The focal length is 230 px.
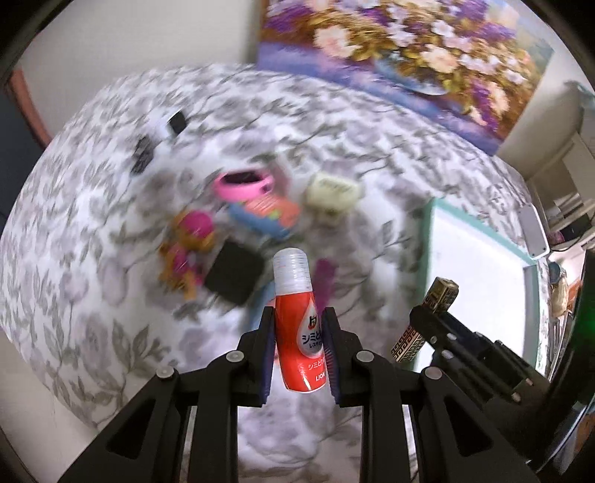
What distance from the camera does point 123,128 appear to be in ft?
0.887

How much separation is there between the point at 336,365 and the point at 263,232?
0.541 feet

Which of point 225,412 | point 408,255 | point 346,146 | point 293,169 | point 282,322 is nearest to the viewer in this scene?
point 225,412

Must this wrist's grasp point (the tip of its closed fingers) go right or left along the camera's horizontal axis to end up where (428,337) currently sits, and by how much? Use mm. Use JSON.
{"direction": "right", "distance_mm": 90}

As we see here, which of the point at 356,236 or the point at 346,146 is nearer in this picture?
the point at 356,236

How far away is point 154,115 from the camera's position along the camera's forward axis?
0.284 meters

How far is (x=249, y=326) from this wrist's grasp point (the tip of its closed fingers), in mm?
83

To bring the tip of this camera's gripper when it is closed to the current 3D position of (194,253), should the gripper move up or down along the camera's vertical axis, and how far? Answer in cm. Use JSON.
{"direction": "up", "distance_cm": 3.7}

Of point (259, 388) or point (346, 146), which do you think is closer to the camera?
point (259, 388)

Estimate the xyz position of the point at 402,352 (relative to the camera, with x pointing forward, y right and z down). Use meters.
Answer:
(0.163, 0.088, 0.080)

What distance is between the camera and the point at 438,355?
0.103 metres

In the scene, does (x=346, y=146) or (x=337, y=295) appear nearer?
(x=337, y=295)

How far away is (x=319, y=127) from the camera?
0.967 ft

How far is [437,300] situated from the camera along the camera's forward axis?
13.6 cm

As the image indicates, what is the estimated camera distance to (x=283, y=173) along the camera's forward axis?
0.854 ft

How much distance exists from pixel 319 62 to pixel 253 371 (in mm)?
493

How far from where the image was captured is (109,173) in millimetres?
235

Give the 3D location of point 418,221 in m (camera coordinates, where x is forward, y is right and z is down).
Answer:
(0.261, 0.156, -0.043)

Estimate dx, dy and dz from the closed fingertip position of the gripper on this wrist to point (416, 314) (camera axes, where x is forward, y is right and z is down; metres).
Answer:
(0.018, 0.089, 0.009)

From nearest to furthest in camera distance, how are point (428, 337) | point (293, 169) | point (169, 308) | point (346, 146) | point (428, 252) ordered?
point (428, 337)
point (169, 308)
point (428, 252)
point (293, 169)
point (346, 146)

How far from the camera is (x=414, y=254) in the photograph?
0.800 ft

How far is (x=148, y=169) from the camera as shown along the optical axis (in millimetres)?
241

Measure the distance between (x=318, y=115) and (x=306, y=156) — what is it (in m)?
0.099

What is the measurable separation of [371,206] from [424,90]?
326mm

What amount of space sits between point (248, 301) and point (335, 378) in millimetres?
145

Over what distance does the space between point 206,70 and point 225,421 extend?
569mm

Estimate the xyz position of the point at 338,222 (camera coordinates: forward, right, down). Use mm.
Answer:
(245, 46, -36)
